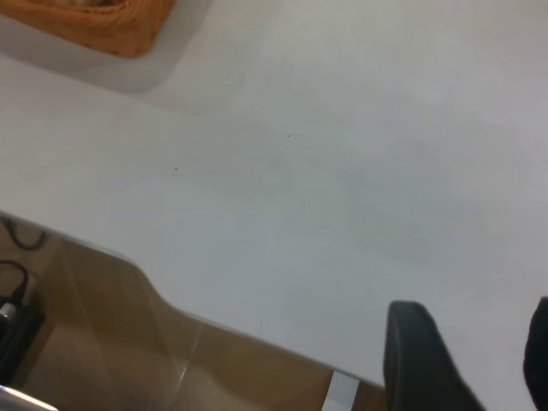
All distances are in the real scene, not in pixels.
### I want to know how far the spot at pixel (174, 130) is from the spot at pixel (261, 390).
I'd say 862 mm.

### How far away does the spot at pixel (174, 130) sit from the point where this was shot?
Its depth is about 462 mm.

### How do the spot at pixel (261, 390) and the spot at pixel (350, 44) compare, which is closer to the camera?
Going with the spot at pixel (350, 44).

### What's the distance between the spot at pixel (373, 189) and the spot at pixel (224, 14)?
Just about 225 mm.

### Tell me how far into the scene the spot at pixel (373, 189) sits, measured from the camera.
That's 451 mm.

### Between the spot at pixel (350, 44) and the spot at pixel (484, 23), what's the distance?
About 138 mm.

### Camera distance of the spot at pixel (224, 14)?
508 mm, roughly.

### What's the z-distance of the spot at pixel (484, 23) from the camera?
It's about 520 mm away.

